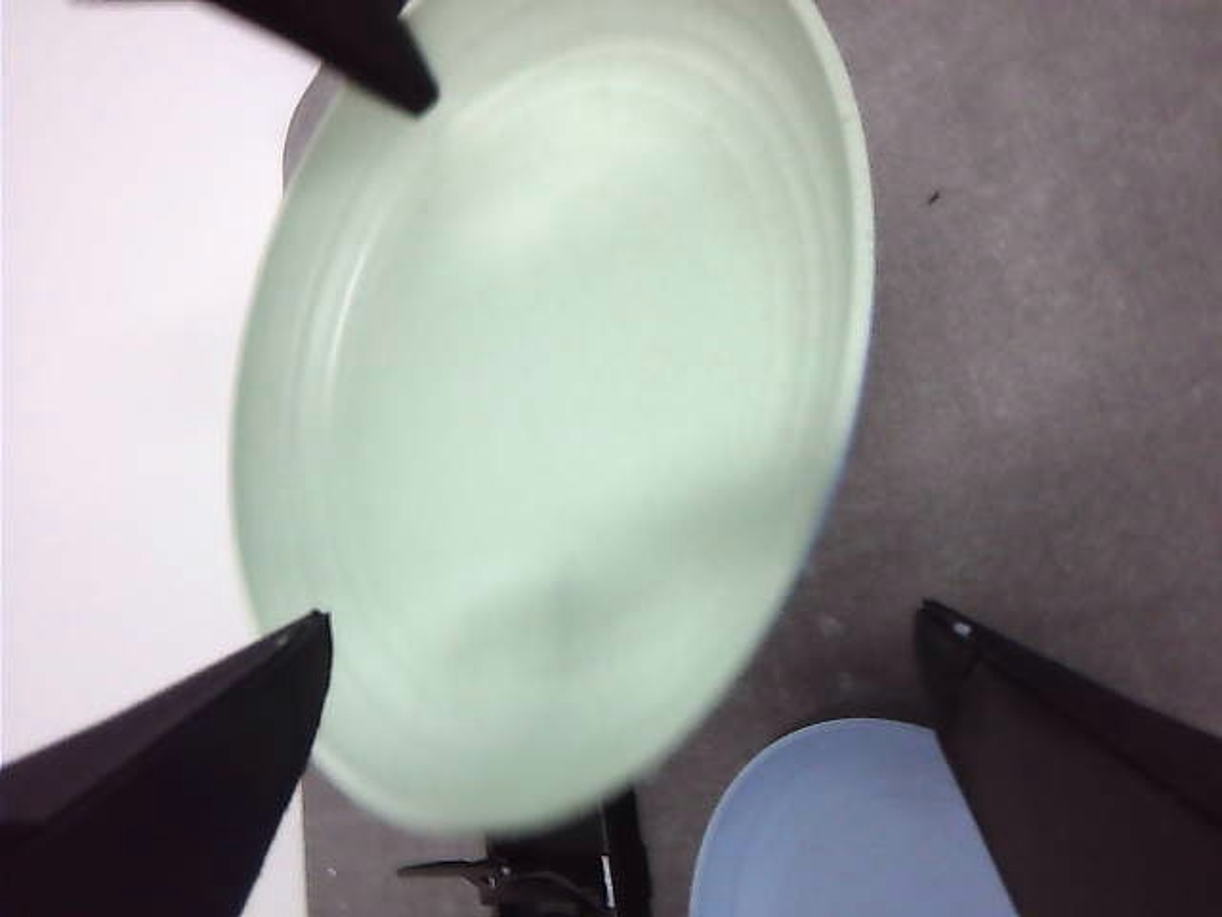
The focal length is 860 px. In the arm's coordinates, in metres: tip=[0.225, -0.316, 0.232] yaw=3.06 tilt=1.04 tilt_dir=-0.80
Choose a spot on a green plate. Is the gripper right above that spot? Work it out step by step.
Green plate: pixel (554, 362)
Going straight down, the gripper lands at: (1189, 655)
Offset right in the picture ≈ -0.087 m
Offset up in the picture ≈ 0.081 m
Picture right, in the arm's axes = (cos(yaw), sin(yaw)) = (cos(3.06), sin(3.06)) = (-0.997, 0.082)
Picture up, in the arm's axes = (-sin(yaw), cos(yaw)) = (-0.082, -0.997)
Move = offset right * picture right + offset up * picture up = -0.087 * (-0.997, 0.082) + 0.081 * (-0.082, -0.997) = (0.080, -0.088) m
New position = tip + move = (0.225, -0.316) + (0.080, -0.088) = (0.305, -0.404) m
Length of the move = sqrt(0.080^2 + (-0.088)^2) = 0.119 m
Lined up (within 0.02 m)? 0.119 >= 0.02, so no
